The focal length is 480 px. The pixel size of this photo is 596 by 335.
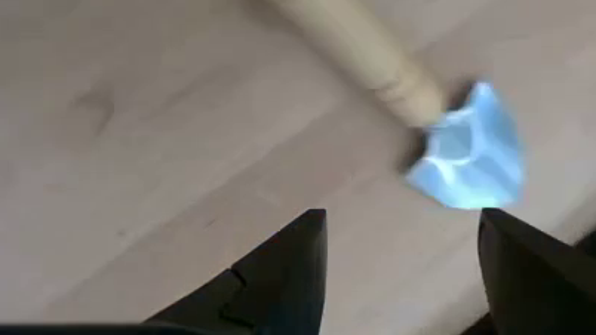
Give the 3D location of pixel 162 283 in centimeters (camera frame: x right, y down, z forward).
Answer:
(-4.6, 4.0, 17.5)

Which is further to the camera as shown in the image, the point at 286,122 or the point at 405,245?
the point at 405,245

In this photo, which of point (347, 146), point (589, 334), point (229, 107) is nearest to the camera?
point (589, 334)

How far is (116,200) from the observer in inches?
6.09

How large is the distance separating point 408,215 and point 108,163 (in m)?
0.119

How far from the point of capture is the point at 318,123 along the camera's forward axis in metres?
0.167

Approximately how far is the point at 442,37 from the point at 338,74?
4.2 centimetres

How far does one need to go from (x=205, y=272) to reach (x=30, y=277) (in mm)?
53

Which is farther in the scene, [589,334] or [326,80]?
[326,80]

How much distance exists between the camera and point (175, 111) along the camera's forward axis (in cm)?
14.8

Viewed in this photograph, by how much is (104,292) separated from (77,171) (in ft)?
0.152

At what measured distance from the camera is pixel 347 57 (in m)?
0.158

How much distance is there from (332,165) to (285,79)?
0.040 metres

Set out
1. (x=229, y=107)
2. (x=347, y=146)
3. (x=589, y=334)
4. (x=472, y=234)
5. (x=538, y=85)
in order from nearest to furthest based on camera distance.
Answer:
(x=589, y=334) < (x=229, y=107) < (x=347, y=146) < (x=538, y=85) < (x=472, y=234)

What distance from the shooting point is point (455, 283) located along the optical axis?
23.9cm

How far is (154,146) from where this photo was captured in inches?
5.92

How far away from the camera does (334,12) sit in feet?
0.490

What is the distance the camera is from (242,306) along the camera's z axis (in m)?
0.066

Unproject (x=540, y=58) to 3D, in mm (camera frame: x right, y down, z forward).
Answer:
(102, -46, 189)

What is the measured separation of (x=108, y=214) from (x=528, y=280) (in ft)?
0.409

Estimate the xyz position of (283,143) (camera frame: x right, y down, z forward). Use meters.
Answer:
(-0.004, -0.008, 0.166)

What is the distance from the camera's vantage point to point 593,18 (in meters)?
0.189

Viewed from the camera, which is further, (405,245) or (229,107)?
(405,245)
